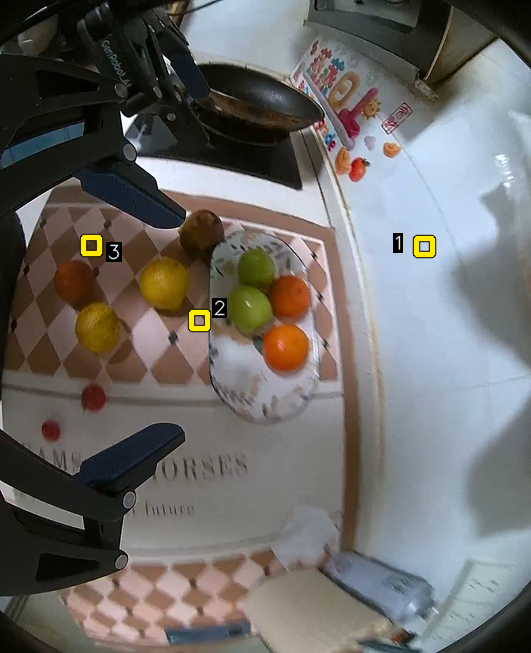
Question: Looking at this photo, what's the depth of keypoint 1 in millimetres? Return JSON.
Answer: {"value_mm": 299}

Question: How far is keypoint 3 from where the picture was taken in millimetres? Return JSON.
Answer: {"value_mm": 299}

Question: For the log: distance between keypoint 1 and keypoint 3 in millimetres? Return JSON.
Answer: {"value_mm": 488}

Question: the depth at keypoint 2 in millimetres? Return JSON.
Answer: {"value_mm": 335}

